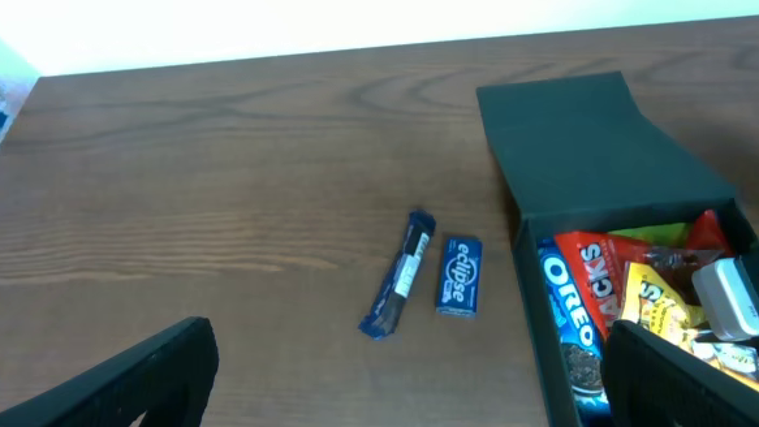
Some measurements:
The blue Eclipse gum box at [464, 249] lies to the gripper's right.
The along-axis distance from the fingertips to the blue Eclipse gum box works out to 303 mm.
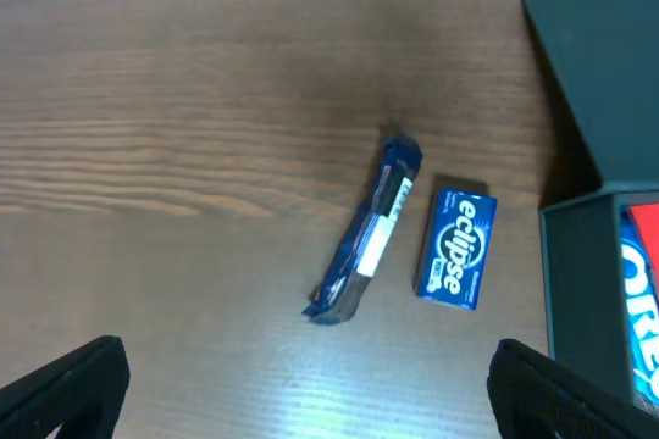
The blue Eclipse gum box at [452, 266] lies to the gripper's right.
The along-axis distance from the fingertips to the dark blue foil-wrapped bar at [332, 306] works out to 145 mm.
